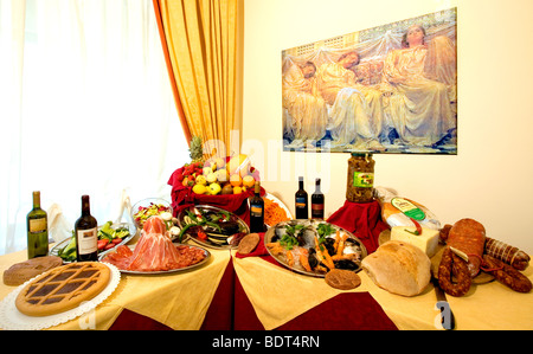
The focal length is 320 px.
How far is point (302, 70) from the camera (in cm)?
237.2
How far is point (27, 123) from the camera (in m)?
1.79
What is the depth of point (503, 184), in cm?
171.8
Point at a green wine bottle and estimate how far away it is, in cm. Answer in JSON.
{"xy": [37, 230], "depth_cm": 145.2}
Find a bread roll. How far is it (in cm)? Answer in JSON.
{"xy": [398, 268], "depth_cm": 124.2}
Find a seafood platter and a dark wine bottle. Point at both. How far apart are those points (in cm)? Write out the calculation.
Seafood platter: at (314, 246), depth: about 158.4 cm
Dark wine bottle: at (87, 233), depth: about 138.0 cm
Gap across the image: about 101.3 cm
Depth gap = 158.4 - 138.0 = 20.4 cm
Total distance = sqrt(gap across the image^2 + depth gap^2) = sqrt(101.3^2 + 20.4^2) = 103.3 cm
